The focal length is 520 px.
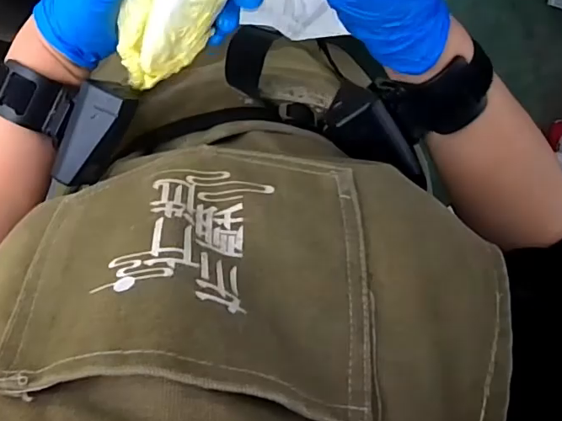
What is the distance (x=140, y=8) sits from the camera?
10.28 inches

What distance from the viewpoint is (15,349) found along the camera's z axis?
162 mm

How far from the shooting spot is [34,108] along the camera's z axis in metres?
0.28

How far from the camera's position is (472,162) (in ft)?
0.98

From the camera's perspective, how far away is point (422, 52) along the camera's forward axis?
26.2 centimetres

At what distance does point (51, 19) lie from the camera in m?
0.27
